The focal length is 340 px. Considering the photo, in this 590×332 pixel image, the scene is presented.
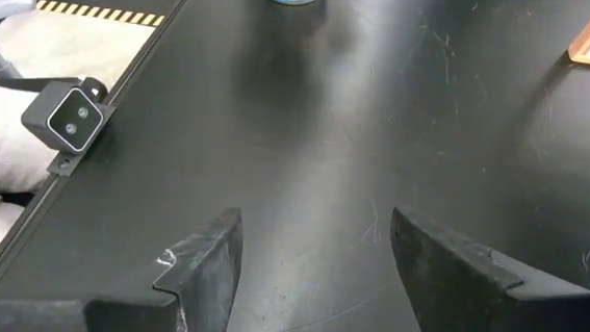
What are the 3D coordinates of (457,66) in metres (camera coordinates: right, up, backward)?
(0.168, 0.104, -0.351)

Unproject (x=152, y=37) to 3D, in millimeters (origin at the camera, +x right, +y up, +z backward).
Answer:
(-164, 147, -387)

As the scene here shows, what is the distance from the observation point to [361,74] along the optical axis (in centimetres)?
34.9

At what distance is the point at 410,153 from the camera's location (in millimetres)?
298

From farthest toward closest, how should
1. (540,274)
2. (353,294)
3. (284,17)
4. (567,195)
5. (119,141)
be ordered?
(284,17), (119,141), (567,195), (353,294), (540,274)

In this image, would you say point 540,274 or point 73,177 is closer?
point 540,274

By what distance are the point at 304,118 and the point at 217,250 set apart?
9.96 inches

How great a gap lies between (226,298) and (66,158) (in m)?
0.285

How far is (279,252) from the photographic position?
0.257 meters

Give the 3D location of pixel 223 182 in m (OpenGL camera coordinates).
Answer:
(-0.061, -0.014, -0.288)

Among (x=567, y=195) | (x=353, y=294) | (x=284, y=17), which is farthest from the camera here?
(x=284, y=17)

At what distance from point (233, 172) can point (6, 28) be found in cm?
213.9

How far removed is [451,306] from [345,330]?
0.571 ft

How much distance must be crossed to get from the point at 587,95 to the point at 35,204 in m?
0.514

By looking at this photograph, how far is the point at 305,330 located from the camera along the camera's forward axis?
22.9cm

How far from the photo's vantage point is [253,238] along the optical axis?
10.35 inches

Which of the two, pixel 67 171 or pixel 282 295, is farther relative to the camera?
pixel 67 171

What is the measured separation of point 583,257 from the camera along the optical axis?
249 mm

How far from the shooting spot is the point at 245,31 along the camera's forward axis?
387 millimetres

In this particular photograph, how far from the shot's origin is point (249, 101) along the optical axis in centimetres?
33.3

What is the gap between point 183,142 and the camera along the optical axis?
311 mm

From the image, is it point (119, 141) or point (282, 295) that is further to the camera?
point (119, 141)

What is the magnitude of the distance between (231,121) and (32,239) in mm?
189
